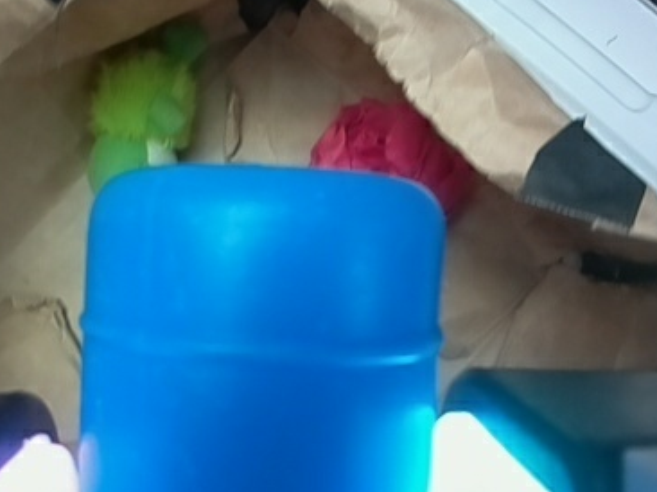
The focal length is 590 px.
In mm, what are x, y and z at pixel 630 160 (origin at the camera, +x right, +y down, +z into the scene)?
(126, -35, 261)

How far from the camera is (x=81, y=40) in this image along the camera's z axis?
174 mm

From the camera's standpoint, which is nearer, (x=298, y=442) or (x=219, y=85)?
(x=298, y=442)

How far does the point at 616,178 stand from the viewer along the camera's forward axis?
0.128 metres

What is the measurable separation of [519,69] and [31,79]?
0.159m

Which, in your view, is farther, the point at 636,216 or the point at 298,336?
the point at 636,216

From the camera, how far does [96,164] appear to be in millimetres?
209

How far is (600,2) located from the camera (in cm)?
28.0

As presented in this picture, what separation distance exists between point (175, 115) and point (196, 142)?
0.114ft

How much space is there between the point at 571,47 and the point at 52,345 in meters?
0.253

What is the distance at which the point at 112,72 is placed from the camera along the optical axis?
20.4 cm

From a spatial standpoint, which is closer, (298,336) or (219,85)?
(298,336)

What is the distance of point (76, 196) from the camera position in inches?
9.08

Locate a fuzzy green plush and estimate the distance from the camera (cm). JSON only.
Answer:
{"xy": [140, 105], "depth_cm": 20.3}

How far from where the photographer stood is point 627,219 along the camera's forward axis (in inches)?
4.90

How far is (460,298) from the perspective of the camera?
241 millimetres

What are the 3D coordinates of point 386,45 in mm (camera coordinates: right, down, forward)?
(13, -44, 131)

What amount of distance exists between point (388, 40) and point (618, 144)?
0.169 metres
